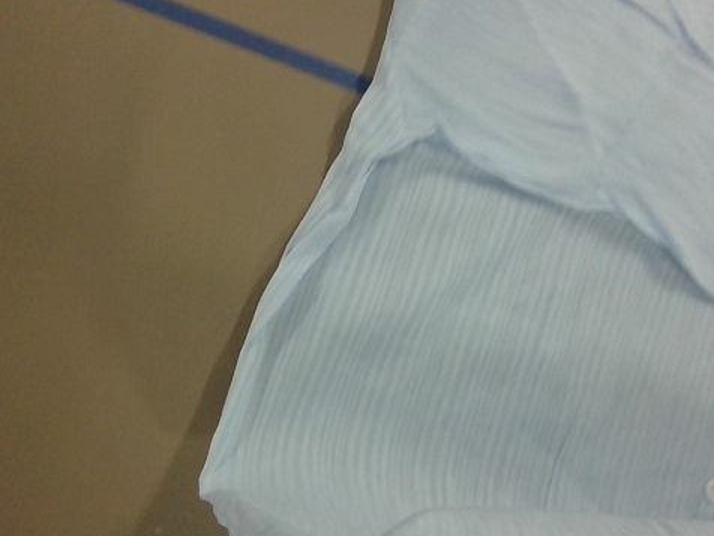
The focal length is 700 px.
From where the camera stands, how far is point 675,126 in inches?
15.50

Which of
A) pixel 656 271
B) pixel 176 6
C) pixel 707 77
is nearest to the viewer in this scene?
pixel 176 6

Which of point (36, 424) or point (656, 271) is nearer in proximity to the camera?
point (36, 424)

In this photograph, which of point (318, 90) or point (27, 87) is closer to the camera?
point (27, 87)

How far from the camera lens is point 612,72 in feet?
1.274

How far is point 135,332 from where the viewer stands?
0.307m

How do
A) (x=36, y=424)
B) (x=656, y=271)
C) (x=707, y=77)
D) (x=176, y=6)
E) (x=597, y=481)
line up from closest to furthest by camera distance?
(x=36, y=424) → (x=176, y=6) → (x=597, y=481) → (x=656, y=271) → (x=707, y=77)

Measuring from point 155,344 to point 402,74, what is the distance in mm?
181

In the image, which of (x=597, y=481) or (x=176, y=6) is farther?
(x=597, y=481)

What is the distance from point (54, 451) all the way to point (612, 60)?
1.132 feet

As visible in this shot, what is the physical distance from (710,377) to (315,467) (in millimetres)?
217

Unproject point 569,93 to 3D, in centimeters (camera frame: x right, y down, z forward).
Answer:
(11.4, -9.4, 37.9)

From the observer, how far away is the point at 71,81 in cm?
31.4

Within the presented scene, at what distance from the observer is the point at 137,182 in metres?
0.317

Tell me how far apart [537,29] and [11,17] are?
266 millimetres

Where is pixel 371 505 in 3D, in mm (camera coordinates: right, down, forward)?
(6, 109, 324)

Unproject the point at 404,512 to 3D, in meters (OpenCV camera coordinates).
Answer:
(0.022, 0.113, 0.328)

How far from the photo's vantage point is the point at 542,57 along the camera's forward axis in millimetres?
379

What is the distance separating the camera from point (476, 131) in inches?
14.27

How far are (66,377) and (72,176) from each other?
0.090m

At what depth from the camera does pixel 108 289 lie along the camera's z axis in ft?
1.006

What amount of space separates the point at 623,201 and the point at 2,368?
0.316m

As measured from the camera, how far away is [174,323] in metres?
0.312
